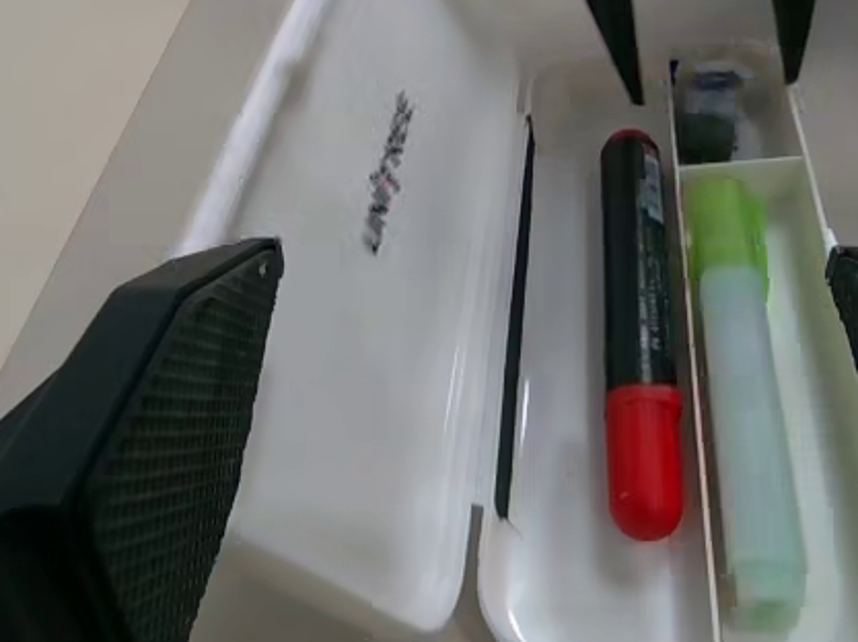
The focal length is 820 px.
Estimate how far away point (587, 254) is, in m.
0.25
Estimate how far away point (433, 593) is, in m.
0.18
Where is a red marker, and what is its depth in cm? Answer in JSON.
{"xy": [638, 334], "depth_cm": 20.7}
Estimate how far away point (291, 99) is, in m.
0.17
